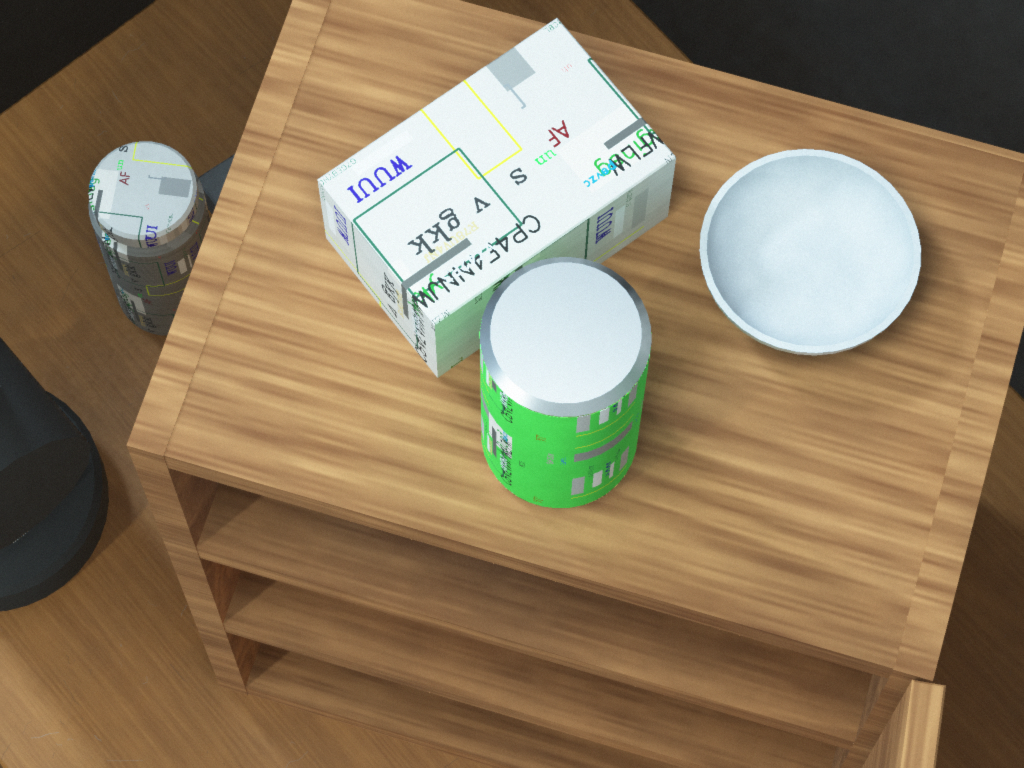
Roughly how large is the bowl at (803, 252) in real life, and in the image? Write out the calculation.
Actual size ≈ 9.4 cm
Edge pixels: (700, 252), (920, 252)
Size in pixels = 920 - 700 = 220 px
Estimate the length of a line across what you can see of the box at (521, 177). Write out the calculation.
Actual size ≈ 13.6 cm
Edge pixels: (366, 286), (628, 102)
Size in pixels = √((628 - 366)² + (286 - 102)²) = 320 px
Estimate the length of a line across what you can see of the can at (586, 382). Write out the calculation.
Actual size ≈ 6.5 cm
Edge pixels: (480, 382), (645, 382)
Size in pixels = 645 - 480 = 165 px
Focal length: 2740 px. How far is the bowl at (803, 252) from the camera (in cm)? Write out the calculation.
Distance from the camera = focal length × actual size / size in pixels = 2740 × 9.4 / 220 = 117.1 cm
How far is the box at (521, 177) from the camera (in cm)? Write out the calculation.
Distance from the camera = focal length × actual size / size in pixels = 2740 × 13.6 / 320 = 116.5 cm
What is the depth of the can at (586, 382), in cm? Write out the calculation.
Distance from the camera = focal length × actual size / size in pixels = 2740 × 6.5 / 165 = 107.9 cm
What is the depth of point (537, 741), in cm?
152.1
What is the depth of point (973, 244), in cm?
119.3
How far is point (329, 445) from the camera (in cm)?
115.9
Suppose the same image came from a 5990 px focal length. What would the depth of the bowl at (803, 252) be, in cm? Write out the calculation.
Distance from the camera = focal length × actual size / size in pixels = 5990 × 9.4 / 220 = 255.9 cm
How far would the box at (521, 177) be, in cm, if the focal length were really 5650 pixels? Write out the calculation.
Distance from the camera = focal length × actual size / size in pixels = 5650 × 13.6 / 320 = 240.1 cm
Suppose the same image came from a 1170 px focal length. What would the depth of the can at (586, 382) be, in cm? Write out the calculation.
Distance from the camera = focal length × actual size / size in pixels = 1170 × 6.5 / 165 = 46.1 cm
